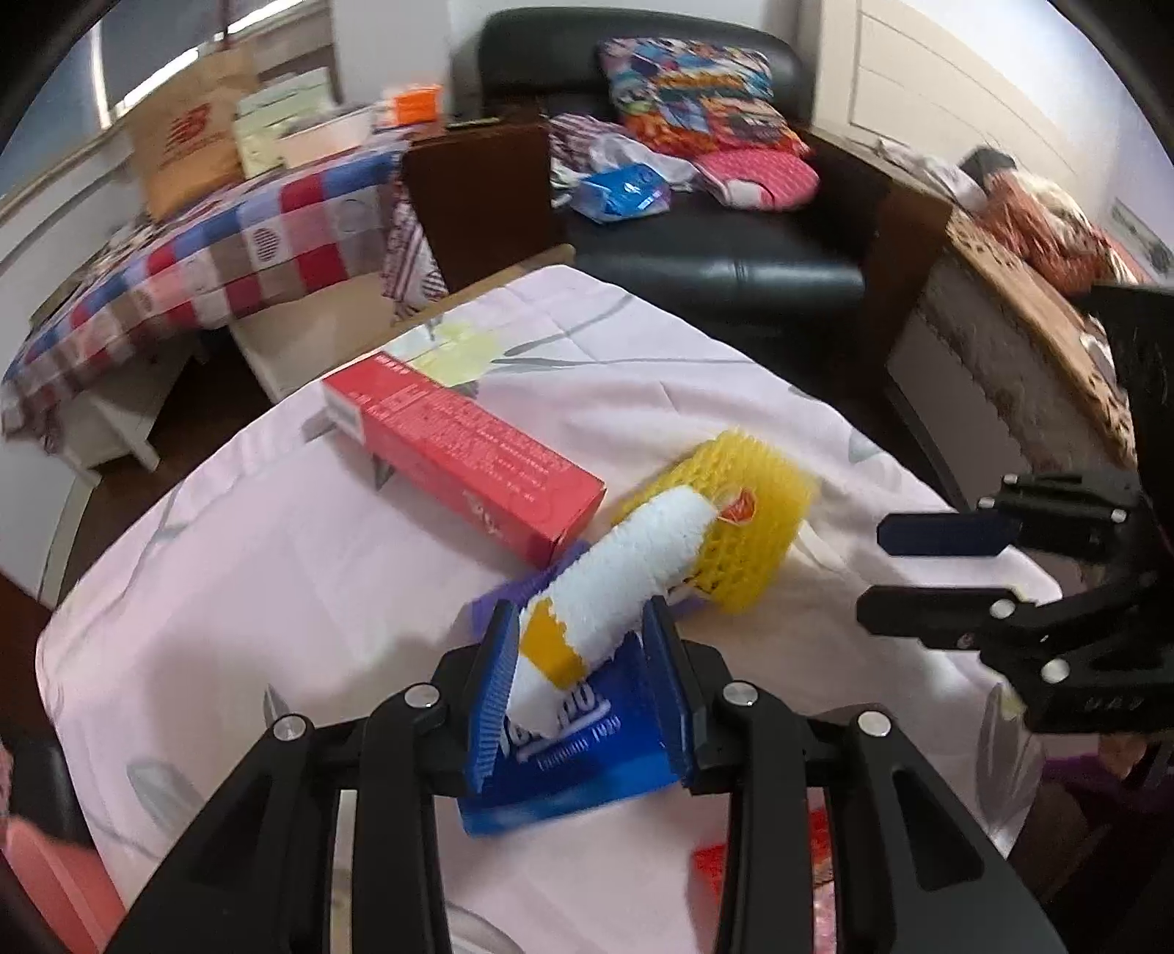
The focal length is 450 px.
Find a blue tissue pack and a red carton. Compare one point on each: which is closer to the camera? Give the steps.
Blue tissue pack: at (573, 778), depth ≈ 11.7 cm
Red carton: at (469, 456), depth ≈ 17.0 cm
Comparison: 11.7 < 17.0
Closer: blue tissue pack
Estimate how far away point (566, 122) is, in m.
0.611
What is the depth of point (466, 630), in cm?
16.7
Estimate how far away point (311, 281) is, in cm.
55.8
